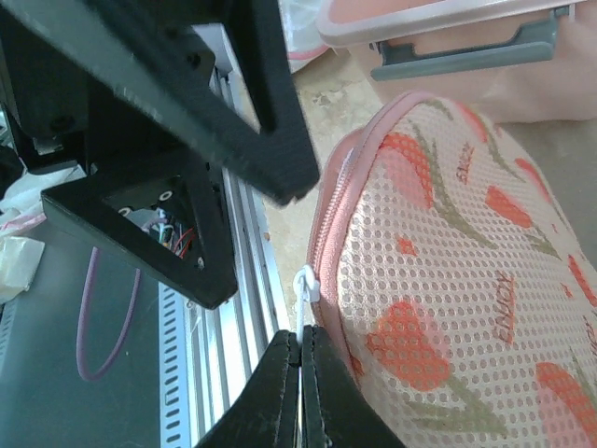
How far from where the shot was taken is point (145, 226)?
1.711 ft

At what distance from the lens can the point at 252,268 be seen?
1.323 feet

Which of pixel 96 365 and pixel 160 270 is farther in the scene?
pixel 96 365

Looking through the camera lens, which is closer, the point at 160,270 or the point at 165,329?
the point at 160,270

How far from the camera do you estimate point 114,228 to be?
13.1 centimetres

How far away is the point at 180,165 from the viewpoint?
160mm

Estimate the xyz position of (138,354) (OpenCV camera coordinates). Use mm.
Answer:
(-189, 155, 427)

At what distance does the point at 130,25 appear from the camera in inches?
2.83

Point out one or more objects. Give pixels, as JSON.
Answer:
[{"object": "laundry bag", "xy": [466, 281]}]

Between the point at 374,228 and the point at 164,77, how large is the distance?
0.07 m

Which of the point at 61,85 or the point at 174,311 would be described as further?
the point at 174,311

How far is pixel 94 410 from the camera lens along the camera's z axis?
0.42 m

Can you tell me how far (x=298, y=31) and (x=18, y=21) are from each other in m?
0.39

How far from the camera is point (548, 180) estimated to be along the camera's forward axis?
284 mm

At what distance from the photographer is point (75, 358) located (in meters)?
0.48

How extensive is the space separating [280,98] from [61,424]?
1.755ft

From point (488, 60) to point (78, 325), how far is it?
569 mm

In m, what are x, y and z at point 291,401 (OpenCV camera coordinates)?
(-0.001, 0.032, 0.065)
